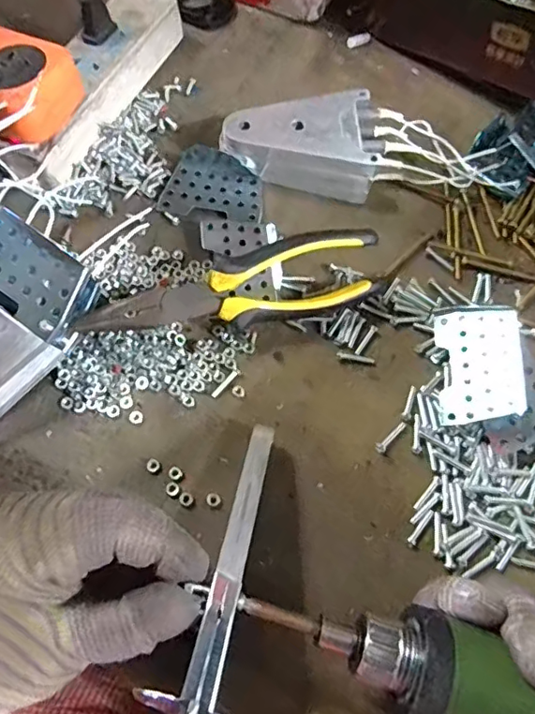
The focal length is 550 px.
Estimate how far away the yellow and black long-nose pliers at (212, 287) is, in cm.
32.9
